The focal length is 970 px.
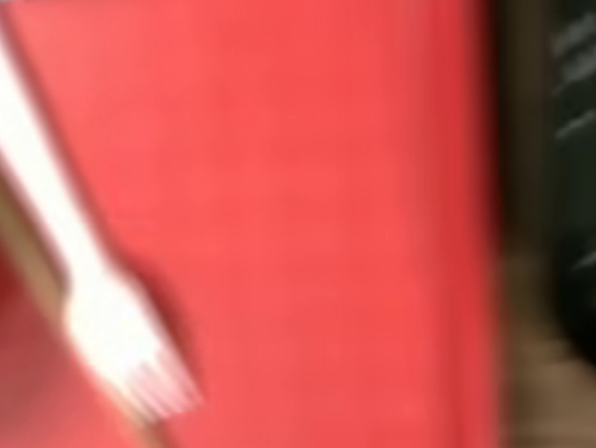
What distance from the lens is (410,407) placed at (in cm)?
29.7

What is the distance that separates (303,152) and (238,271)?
4.2 cm

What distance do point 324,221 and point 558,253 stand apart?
0.207ft

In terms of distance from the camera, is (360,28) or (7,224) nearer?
(360,28)

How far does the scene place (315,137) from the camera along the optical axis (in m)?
0.281

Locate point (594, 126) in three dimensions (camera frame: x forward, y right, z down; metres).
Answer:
(0.268, 0.075, -0.026)

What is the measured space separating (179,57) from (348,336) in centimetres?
9.6

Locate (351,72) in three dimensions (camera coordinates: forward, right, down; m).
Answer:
(0.275, 0.014, -0.042)

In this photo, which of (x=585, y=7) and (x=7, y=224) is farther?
(x=7, y=224)

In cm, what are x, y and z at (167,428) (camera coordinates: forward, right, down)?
(31.3, -4.3, 6.6)

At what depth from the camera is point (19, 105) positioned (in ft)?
0.946

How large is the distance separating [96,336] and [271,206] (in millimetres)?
71

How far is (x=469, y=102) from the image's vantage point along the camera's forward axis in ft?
0.850

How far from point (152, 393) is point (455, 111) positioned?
0.423 ft

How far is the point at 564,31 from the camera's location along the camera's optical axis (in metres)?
0.263

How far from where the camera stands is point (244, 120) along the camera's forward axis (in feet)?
0.930

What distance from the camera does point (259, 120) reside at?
11.13 inches

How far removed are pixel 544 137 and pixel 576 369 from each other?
66 mm

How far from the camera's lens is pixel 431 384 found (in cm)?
29.5

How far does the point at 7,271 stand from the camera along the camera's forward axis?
1.016 ft

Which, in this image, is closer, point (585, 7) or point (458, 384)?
point (585, 7)
